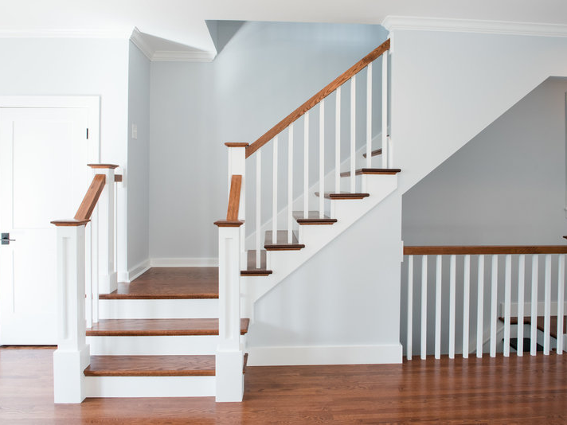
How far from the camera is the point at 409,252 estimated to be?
3.41m

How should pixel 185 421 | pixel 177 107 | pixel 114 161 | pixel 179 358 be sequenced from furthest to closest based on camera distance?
pixel 177 107 > pixel 114 161 > pixel 179 358 > pixel 185 421

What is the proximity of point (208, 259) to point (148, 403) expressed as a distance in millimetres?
1865

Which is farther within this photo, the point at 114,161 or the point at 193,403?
the point at 114,161

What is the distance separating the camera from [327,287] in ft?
11.0

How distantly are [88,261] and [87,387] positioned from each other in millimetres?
845

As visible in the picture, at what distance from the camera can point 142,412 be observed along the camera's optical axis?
102 inches

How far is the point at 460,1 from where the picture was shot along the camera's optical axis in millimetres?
3040

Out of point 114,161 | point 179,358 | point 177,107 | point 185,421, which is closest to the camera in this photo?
point 185,421

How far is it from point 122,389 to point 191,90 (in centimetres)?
277

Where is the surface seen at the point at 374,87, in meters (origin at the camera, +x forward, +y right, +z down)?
(4.56, 0.92, -1.27)

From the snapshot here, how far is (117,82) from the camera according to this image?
367 centimetres

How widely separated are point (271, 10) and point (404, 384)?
275 cm

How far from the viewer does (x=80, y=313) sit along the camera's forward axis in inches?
109

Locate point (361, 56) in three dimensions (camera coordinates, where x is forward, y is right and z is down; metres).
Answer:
(4.45, 0.77, -1.55)

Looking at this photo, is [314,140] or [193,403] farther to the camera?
[314,140]

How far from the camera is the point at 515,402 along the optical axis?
270 centimetres

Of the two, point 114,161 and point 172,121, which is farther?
point 172,121

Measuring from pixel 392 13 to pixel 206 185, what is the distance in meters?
2.27

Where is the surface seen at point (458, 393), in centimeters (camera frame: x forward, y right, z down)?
(282, 110, 114)

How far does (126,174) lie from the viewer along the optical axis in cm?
369

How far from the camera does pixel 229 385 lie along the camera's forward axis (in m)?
2.72

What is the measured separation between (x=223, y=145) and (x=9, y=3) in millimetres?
1981
